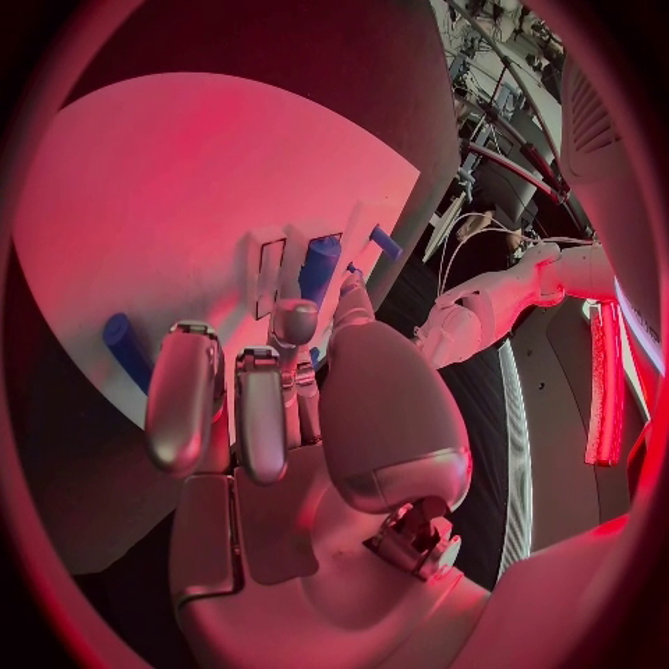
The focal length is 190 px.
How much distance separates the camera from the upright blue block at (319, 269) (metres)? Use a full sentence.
The distance from the camera to the upright blue block at (319, 269) comes out to 0.135 m.
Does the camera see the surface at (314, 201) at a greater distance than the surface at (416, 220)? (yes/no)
no
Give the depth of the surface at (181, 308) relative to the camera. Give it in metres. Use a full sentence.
The estimated depth of the surface at (181, 308) from the camera is 0.090 m.
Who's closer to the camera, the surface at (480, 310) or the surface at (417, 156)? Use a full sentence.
When the surface at (480, 310) and the surface at (417, 156) are compared by distance to the camera, the closer is the surface at (417, 156).
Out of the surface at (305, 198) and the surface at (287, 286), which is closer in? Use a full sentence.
Checking the surface at (305, 198) against the surface at (287, 286), the one with less depth is the surface at (305, 198).
